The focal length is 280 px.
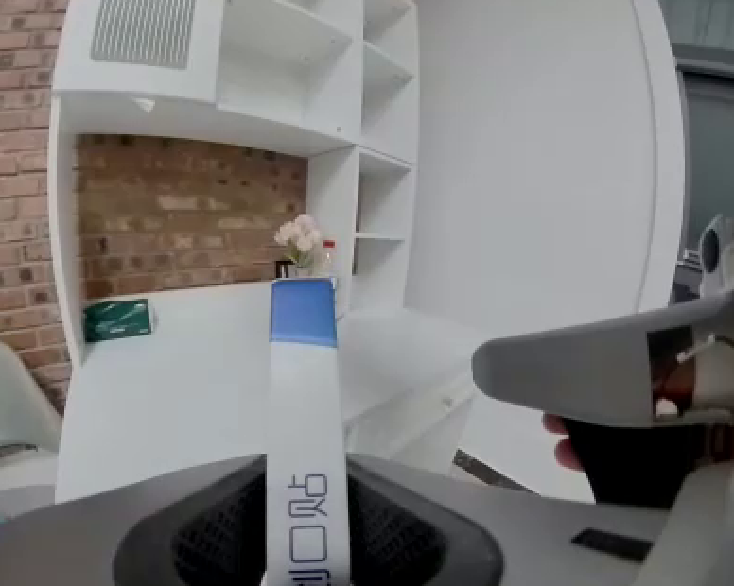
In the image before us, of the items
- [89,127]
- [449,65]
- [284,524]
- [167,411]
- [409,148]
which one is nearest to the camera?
[284,524]

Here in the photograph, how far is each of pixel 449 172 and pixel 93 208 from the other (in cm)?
134.9

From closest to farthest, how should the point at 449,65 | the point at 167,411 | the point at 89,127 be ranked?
the point at 167,411 → the point at 89,127 → the point at 449,65

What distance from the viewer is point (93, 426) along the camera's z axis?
0.252 metres

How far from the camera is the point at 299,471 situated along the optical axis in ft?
0.233

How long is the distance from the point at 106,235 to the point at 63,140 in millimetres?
329

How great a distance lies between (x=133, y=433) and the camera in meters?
0.267

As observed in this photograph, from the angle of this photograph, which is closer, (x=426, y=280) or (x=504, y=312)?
(x=504, y=312)

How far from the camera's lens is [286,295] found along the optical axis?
0.316 feet

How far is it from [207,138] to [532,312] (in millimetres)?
1266

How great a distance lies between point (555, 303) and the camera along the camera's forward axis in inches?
40.46

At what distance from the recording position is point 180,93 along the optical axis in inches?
15.79

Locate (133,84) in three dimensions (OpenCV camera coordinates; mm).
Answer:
(-388, -389, 332)

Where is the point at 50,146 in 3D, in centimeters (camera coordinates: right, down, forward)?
(-51.0, -26.6, 26.2)

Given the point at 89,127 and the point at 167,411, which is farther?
the point at 89,127

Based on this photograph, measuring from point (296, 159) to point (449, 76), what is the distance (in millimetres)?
848

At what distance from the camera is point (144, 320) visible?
0.551m

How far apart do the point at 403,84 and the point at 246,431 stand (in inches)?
46.46

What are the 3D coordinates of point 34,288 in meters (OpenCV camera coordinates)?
(-0.862, -0.023, 0.435)

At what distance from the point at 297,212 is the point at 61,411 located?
1086 millimetres

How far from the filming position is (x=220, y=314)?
0.776 m

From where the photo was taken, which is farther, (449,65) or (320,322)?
(449,65)

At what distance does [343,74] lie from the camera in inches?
29.78
